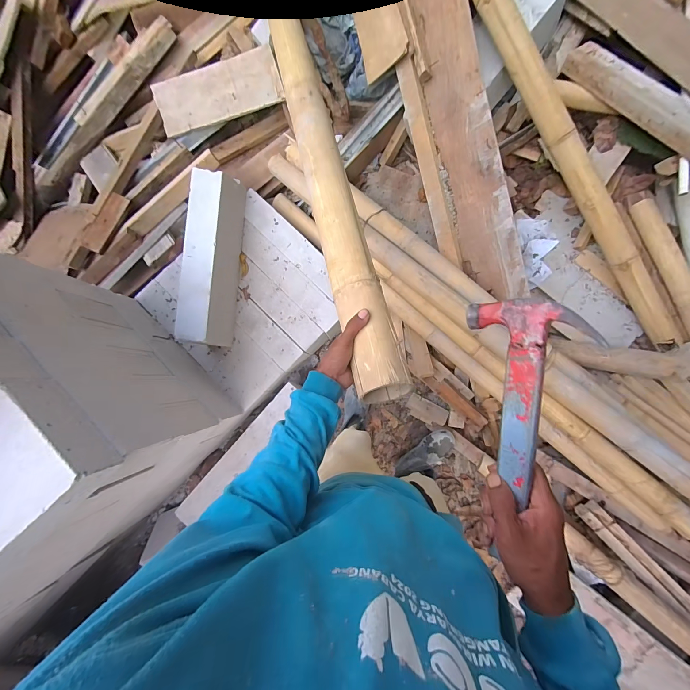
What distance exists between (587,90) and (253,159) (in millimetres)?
1202

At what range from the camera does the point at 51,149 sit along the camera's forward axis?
4.135ft

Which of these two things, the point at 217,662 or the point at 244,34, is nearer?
the point at 217,662

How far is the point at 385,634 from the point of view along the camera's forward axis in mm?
193

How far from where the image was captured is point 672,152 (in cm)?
97.2

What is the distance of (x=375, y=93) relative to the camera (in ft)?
3.874

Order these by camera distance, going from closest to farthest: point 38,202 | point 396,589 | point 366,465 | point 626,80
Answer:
point 396,589 < point 366,465 < point 626,80 < point 38,202

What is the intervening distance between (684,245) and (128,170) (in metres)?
2.015

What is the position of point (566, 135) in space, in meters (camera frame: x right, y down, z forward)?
(0.676, -0.638, 0.974)

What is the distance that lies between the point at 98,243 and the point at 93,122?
1.967 feet

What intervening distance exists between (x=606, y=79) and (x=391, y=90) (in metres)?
0.679

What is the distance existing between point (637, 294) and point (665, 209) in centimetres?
36.5

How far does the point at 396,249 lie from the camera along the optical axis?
1102 mm

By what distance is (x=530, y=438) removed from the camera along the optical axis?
0.327 metres

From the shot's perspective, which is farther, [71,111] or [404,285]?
[71,111]

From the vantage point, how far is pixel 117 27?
1.262m

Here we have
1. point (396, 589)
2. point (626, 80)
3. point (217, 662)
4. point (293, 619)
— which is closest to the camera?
point (217, 662)

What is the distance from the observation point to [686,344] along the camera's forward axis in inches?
43.25

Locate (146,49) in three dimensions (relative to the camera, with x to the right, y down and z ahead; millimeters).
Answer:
(-742, -1105, 1197)

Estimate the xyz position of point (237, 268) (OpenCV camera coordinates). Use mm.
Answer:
(-382, -272, 1133)

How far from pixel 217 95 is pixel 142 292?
758 millimetres

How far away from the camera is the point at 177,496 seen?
4.142 feet

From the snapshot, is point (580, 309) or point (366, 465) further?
point (580, 309)
